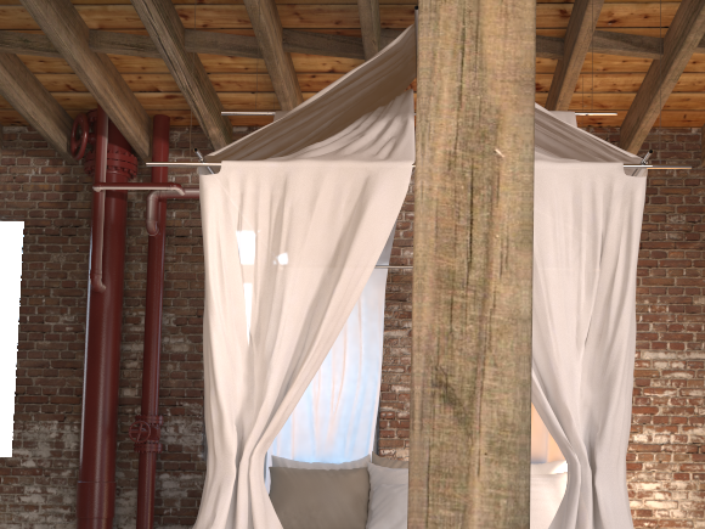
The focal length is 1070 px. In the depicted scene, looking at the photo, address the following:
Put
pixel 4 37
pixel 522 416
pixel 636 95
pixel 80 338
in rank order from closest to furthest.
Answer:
pixel 522 416 → pixel 4 37 → pixel 636 95 → pixel 80 338

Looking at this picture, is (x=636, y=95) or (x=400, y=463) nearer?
(x=400, y=463)

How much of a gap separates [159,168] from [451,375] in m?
5.69

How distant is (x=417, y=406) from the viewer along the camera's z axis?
8.27 feet

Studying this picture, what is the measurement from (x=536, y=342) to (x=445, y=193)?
180cm

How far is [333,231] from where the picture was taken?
4.38m

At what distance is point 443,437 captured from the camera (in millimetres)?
2501

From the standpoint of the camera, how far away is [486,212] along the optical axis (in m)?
2.60

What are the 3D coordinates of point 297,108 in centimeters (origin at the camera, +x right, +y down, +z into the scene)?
(-23, -63, 449)

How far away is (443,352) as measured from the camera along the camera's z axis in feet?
8.33

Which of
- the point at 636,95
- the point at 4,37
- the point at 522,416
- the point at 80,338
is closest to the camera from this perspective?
the point at 522,416

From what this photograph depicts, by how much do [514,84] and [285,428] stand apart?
4159mm

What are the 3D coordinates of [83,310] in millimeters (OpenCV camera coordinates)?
(-1998, 347, 7997)

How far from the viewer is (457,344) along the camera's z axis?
2.54m

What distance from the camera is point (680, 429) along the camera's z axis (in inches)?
296

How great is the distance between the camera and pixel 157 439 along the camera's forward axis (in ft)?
24.8

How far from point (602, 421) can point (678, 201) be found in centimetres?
410

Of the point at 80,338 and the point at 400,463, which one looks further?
the point at 80,338

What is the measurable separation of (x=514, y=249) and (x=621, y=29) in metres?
4.27

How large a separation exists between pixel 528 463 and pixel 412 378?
34 cm

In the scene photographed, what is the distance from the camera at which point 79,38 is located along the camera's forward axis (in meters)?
6.47

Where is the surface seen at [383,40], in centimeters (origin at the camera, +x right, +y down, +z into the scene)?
(18, -131, 652)

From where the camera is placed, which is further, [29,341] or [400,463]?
[29,341]
